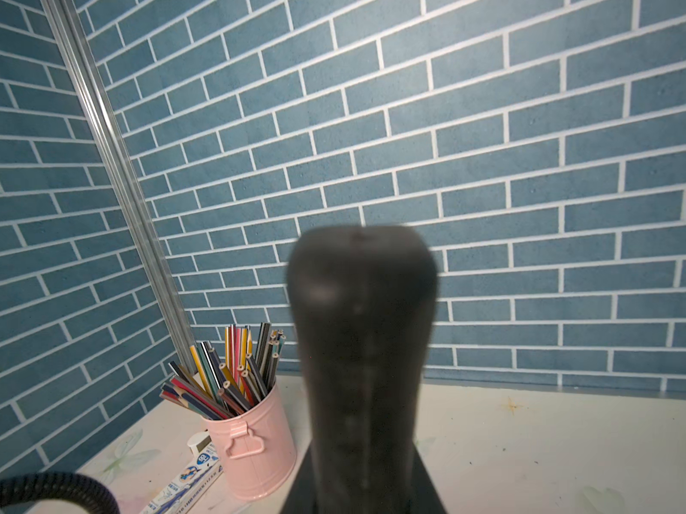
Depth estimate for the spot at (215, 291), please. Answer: About 66.7 cm
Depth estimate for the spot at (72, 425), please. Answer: About 52.8 cm
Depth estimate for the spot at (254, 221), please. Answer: About 57.3 cm
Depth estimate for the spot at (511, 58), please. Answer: About 36.0 cm
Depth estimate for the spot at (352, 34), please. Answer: About 42.0 cm
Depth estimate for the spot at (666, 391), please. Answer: About 39.1 cm
